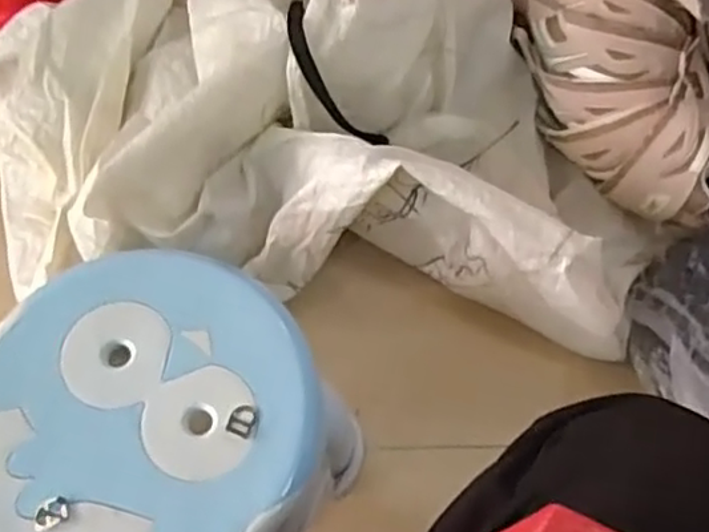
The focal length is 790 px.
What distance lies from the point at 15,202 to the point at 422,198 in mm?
406

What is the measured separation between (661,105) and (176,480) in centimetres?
55.1

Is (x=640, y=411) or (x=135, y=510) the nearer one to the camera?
(x=640, y=411)

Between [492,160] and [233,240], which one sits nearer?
[233,240]

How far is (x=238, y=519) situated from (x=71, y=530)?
10.1cm

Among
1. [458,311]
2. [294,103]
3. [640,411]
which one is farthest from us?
[458,311]

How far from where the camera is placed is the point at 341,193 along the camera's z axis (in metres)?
0.64

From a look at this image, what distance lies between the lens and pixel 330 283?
30.40 inches

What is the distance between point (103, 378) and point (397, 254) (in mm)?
316

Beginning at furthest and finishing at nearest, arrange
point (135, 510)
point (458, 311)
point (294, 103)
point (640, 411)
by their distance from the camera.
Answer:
point (458, 311) > point (294, 103) > point (135, 510) > point (640, 411)

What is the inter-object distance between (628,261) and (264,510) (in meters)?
0.46

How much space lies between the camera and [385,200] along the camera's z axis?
2.237 ft

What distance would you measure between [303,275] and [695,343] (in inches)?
13.65

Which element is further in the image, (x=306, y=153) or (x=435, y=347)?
(x=435, y=347)

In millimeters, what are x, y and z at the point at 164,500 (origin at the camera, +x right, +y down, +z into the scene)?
(-118, 144, 502)

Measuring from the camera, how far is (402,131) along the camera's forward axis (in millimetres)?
760

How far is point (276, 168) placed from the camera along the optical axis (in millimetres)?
736

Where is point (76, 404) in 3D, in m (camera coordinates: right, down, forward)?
(-0.182, 0.090, 0.525)

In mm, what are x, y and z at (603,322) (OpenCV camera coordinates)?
(216, 48, 690)

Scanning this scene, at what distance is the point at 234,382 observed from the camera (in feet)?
1.76

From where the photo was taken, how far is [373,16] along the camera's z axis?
2.131 feet

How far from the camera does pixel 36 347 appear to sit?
538mm

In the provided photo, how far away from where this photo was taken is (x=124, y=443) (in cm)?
51.9
